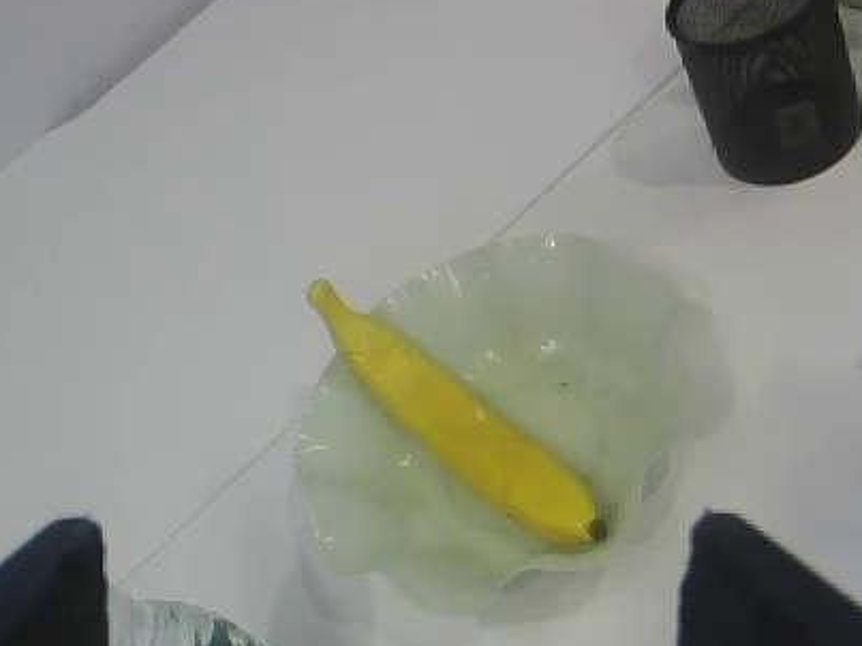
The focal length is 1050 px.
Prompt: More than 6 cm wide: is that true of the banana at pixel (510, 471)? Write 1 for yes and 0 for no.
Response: 0

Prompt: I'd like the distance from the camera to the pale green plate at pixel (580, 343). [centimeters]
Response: 57.9

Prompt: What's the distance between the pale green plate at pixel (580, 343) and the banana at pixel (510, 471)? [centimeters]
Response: 9.9

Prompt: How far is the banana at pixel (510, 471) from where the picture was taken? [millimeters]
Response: 519

